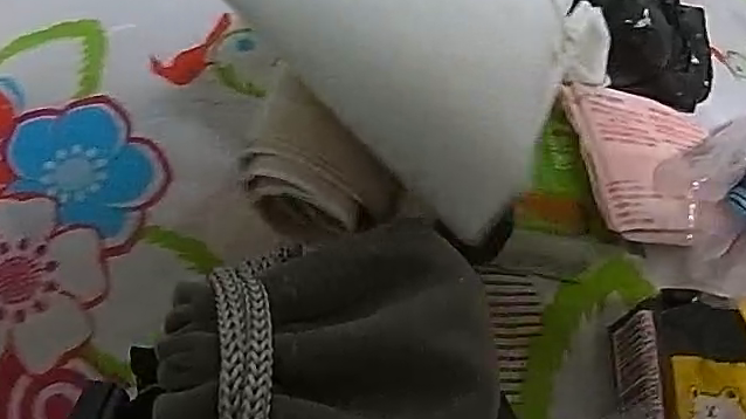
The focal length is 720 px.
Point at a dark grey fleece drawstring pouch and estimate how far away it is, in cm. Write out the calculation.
Position in the image: (339, 389)
Opposite edges: (156, 349), (501, 409)
Apparent size = √((501 - 156)² + (409 - 349)²) = 350 px
Physical size ≈ 5.1 cm
Distance = focal length × physical size / apparent size = 720 × 5.1 / 350 = 10.5 cm
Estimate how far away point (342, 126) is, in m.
0.14
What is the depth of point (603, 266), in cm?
17.6
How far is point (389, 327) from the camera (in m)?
0.10
